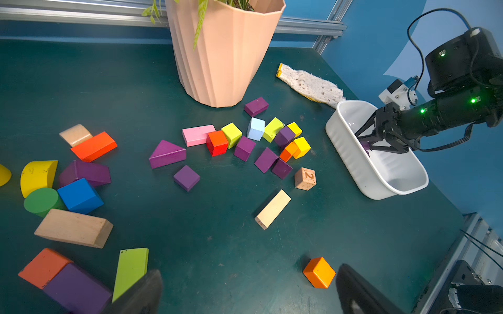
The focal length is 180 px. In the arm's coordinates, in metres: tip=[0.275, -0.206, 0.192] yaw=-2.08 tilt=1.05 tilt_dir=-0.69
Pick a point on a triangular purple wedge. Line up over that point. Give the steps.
Triangular purple wedge: at (166, 154)
Going straight down, the gripper lands at: (208, 280)
Error right in the picture ≈ -0.087 m
Error up in the picture ≈ 0.159 m
Picture right, in the arm's axes = (cos(yaw), sin(yaw)) = (cos(-2.08), sin(-2.08)) = (-0.487, -0.873)
Picture up, in the arm's axes = (-sin(yaw), cos(yaw)) = (0.873, -0.487)
Move = error right · picture right + error up · picture up = -0.087 · (-0.487, -0.873) + 0.159 · (0.873, -0.487) = (0.181, -0.001) m
Target = tip + move = (0.275, -0.206) + (0.181, -0.001) = (0.456, -0.207) m
Length of the move = √(0.181² + (-0.001)²) = 0.181 m
Lined up before the move (within 0.02 m)? 0.181 ≥ 0.02, so no
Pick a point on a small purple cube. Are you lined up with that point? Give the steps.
Small purple cube: at (186, 177)
Going straight down, the gripper lands at: (208, 280)
Error right in the picture ≈ -0.052 m
Error up in the picture ≈ 0.132 m
Picture right, in the arm's axes = (cos(yaw), sin(yaw)) = (cos(-2.08), sin(-2.08)) = (-0.487, -0.873)
Picture up, in the arm's axes = (-sin(yaw), cos(yaw)) = (0.873, -0.487)
Move = error right · picture right + error up · picture up = -0.052 · (-0.487, -0.873) + 0.132 · (0.873, -0.487) = (0.141, -0.019) m
Target = tip + move = (0.275, -0.206) + (0.141, -0.019) = (0.416, -0.225) m
Length of the move = √(0.141² + (-0.019)²) = 0.142 m
Lined up (within 0.02 m)? 0.142 ≥ 0.02, so no
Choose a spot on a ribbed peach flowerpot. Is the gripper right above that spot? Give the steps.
Ribbed peach flowerpot: at (223, 54)
Going straight down, the gripper lands at: (208, 280)
Error right in the picture ≈ -0.024 m (measured parallel to the ground, though from here the point appears right of the landing spot)
Error up in the picture ≈ 0.289 m
Picture right, in the arm's axes = (cos(yaw), sin(yaw)) = (cos(-2.08), sin(-2.08)) = (-0.487, -0.873)
Picture up, in the arm's axes = (-sin(yaw), cos(yaw)) = (0.873, -0.487)
Move = error right · picture right + error up · picture up = -0.024 · (-0.487, -0.873) + 0.289 · (0.873, -0.487) = (0.264, -0.120) m
Target = tip + move = (0.275, -0.206) + (0.264, -0.120) = (0.539, -0.326) m
Length of the move = √(0.264² + (-0.120)²) = 0.290 m
Lined up (within 0.02 m)? 0.290 ≥ 0.02, so no
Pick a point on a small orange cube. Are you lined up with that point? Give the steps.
Small orange cube: at (318, 272)
Going straight down, the gripper lands at: (208, 280)
Error right in the picture ≈ 0.158 m
Error up in the picture ≈ 0.009 m
Picture right, in the arm's axes = (cos(yaw), sin(yaw)) = (cos(-2.08), sin(-2.08)) = (-0.487, -0.873)
Picture up, in the arm's axes = (-sin(yaw), cos(yaw)) = (0.873, -0.487)
Move = error right · picture right + error up · picture up = 0.158 · (-0.487, -0.873) + 0.009 · (0.873, -0.487) = (-0.069, -0.142) m
Target = tip + move = (0.275, -0.206) + (-0.069, -0.142) = (0.206, -0.348) m
Length of the move = √((-0.069)² + (-0.142)²) = 0.158 m
Lined up (within 0.02 m)? 0.158 ≥ 0.02, so no
